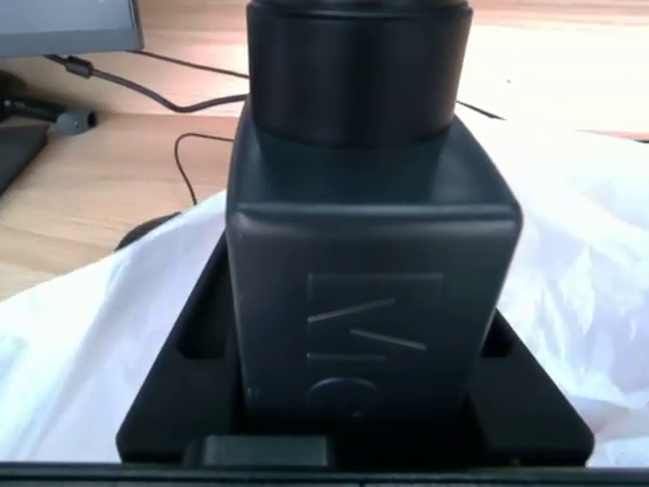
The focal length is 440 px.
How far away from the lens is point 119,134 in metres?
0.418

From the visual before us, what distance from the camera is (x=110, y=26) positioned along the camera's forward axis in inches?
11.92

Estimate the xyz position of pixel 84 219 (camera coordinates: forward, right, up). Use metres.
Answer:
(0.302, -0.173, 0.017)

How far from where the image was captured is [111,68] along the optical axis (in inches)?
17.30

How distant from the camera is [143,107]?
0.453 metres

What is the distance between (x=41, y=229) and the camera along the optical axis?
29.2 cm

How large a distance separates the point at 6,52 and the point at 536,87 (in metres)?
0.436

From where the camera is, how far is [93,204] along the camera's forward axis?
1.045ft

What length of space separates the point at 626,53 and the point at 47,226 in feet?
1.580

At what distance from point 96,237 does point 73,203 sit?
0.181 feet

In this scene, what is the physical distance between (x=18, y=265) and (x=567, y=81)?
1.504 ft

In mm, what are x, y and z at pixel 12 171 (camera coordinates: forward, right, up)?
(343, -258, 60)

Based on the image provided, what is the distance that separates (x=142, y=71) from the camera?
436mm

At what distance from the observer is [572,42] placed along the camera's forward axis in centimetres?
38.1

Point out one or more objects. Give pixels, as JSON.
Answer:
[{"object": "dark housing", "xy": [367, 298]}]
